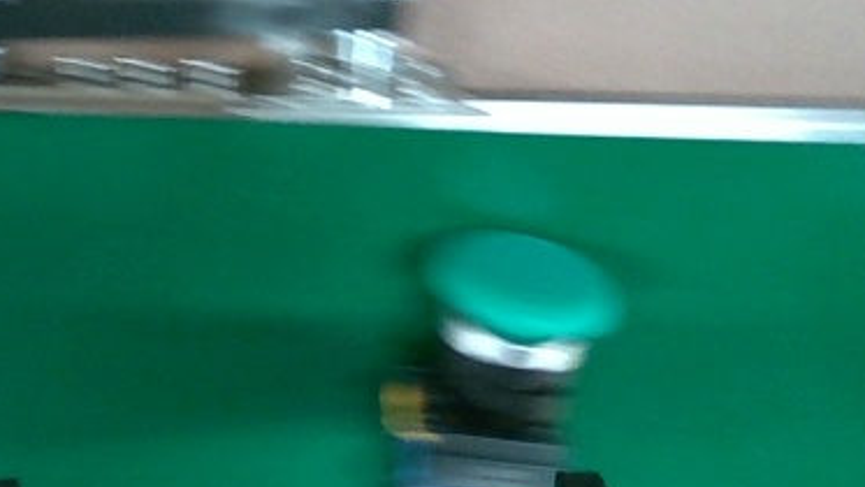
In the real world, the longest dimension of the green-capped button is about 0.05m.
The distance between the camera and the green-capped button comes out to 0.21m.
